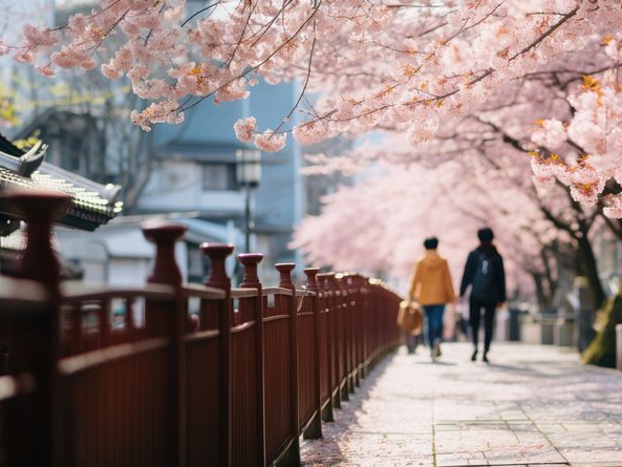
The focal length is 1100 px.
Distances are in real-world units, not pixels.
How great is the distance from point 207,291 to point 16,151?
31.8 ft

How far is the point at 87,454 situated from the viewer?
3087 millimetres

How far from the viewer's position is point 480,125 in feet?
59.9

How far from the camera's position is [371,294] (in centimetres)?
1560

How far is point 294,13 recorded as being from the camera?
891cm

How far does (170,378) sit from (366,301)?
1050cm

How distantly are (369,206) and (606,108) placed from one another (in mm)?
37907

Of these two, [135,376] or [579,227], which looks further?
[579,227]

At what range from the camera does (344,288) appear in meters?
11.1

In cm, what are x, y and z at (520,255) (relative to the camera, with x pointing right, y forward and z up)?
(698, 3624, -73)

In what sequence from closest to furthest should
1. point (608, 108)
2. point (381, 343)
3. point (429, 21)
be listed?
point (608, 108) < point (429, 21) < point (381, 343)

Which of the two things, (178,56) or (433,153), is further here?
(433,153)

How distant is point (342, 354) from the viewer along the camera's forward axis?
34.3ft

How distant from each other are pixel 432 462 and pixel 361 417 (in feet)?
9.18

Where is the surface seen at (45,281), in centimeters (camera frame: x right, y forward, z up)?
(-64, 266, -12)

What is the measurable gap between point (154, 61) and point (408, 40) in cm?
291

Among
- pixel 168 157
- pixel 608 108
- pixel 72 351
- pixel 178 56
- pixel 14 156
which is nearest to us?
pixel 72 351

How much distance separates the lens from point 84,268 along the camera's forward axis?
3675 cm

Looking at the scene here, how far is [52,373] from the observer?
8.63 feet

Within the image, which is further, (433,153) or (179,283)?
(433,153)

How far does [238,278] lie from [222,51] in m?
16.6

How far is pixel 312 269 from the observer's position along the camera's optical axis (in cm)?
868

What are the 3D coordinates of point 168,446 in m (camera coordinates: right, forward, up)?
(-0.51, 3.92, -0.76)
